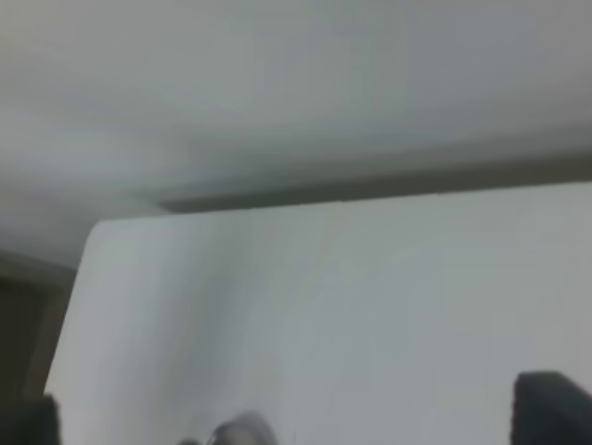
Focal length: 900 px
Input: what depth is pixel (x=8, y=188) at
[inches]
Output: 40.1
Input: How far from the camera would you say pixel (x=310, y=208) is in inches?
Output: 26.0
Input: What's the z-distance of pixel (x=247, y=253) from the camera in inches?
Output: 27.9
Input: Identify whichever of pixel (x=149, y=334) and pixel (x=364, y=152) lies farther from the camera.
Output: pixel (x=149, y=334)
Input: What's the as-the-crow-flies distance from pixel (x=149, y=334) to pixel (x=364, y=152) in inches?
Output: 10.6
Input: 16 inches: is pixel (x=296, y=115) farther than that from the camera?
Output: Yes.
